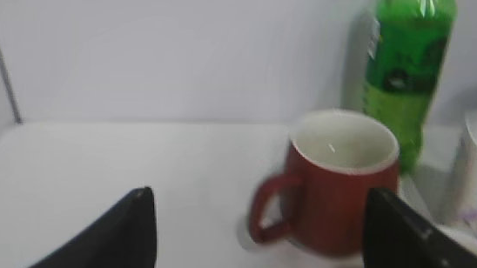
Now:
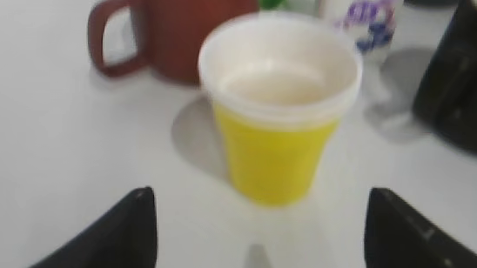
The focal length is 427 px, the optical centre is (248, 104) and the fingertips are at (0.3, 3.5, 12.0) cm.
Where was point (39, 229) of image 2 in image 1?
out of view
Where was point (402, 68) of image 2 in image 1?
out of view
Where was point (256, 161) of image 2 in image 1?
out of view
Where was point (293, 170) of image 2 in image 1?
out of view
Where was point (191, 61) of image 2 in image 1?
[334, 239]
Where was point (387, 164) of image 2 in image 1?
out of view
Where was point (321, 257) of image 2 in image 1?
out of view
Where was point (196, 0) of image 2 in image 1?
[347, 186]
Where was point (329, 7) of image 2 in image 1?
[467, 199]
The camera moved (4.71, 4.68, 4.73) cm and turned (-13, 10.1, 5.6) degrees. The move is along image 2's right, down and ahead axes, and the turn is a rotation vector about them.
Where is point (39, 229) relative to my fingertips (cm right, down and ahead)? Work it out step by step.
Match in image 1: out of view, so can't triangulate
Depth ≈ 21.7 cm
Right of the camera = (x - centre x) * depth / focal length = (39 - 248) * 21.7 / 427 = -10.6 cm
Down from the camera = (y - centre y) * depth / focal length = (229 - 104) * 21.7 / 427 = 6.4 cm
Offset = (right, down, depth) - fingertips = (-10.6, 6.4, 21.7) - (0.3, 3.5, 12.0) = (-10.9, 2.9, 9.7) cm
Would closing now pinch that exact spot? no
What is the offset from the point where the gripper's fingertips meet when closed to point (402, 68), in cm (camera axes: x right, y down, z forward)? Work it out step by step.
Match in image 1: out of view, so can't triangulate
Depth ≈ 31.8 cm
Right of the camera = (x - centre x) * depth / focal length = (402 - 248) * 31.8 / 427 = 11.5 cm
Down from the camera = (y - centre y) * depth / focal length = (68 - 104) * 31.8 / 427 = -2.7 cm
Offset = (right, down, depth) - fingertips = (11.5, -2.7, 31.8) - (0.3, 3.5, 12.0) = (11.2, -6.2, 19.8) cm
Would closing now pinch that exact spot? no
